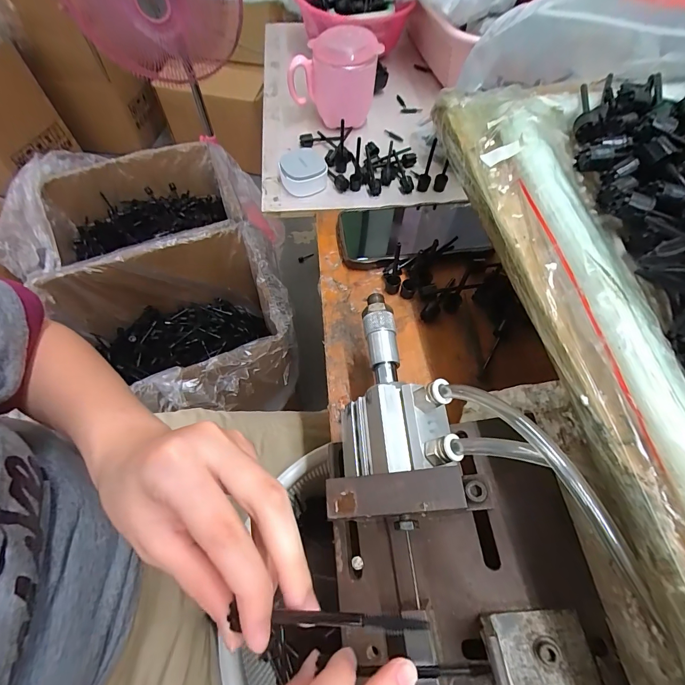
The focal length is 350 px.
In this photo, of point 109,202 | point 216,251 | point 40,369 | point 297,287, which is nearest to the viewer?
point 40,369

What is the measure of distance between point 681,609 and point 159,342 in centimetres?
89.1

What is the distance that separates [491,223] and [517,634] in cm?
24.0

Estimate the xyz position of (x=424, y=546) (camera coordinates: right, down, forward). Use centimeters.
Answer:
(5.2, 12.9, 22.5)

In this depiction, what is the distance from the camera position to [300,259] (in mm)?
1284

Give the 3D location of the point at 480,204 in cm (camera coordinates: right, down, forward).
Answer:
(9.3, -9.3, 24.1)

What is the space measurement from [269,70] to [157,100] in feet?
3.531

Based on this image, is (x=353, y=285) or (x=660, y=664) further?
(x=353, y=285)

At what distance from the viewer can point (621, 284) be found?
17.5cm

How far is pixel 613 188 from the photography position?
208mm

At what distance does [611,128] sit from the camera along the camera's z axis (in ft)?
0.747

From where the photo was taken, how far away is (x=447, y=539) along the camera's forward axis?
224mm

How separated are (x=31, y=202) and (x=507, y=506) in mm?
981

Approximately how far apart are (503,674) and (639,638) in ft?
0.324

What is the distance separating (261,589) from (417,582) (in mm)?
121

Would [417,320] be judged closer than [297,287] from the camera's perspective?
Yes

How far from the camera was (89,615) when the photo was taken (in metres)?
0.262

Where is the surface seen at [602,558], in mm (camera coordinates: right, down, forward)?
(154, 129, 213)

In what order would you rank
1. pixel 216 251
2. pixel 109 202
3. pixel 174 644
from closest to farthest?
pixel 174 644
pixel 216 251
pixel 109 202

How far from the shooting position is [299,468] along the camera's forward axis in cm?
45.2

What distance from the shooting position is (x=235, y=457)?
0.164m

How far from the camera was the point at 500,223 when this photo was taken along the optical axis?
0.225m

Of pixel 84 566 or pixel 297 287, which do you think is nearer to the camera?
pixel 84 566
